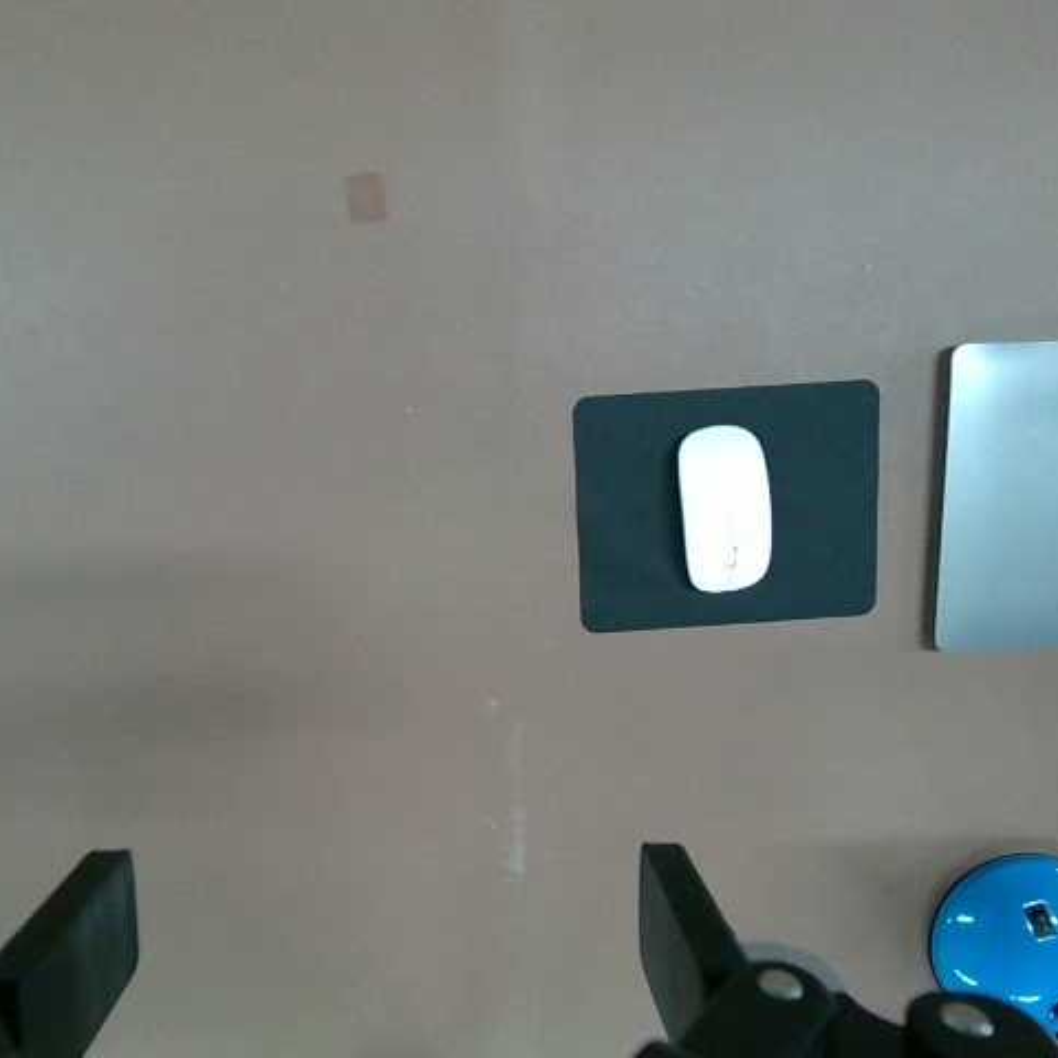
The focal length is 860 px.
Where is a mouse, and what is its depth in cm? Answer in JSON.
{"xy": [724, 508], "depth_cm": 56.4}
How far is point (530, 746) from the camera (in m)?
0.604
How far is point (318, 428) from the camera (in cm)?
56.7
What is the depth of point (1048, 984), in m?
0.620
